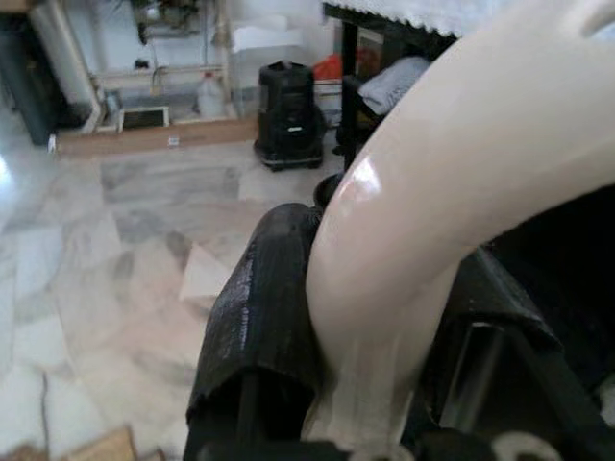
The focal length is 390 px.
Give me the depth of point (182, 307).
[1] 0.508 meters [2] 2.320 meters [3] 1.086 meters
[3] 1.086 meters
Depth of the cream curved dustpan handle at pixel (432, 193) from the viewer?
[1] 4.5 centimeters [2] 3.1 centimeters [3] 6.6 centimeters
[3] 6.6 centimeters
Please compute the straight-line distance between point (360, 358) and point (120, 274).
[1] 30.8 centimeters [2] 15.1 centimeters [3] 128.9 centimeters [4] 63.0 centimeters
[3] 128.9 centimeters
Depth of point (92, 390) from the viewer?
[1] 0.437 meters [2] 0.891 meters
[2] 0.891 meters
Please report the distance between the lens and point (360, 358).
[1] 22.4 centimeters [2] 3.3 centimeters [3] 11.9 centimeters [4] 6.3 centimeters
[4] 6.3 centimeters
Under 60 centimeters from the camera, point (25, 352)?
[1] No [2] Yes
[1] No
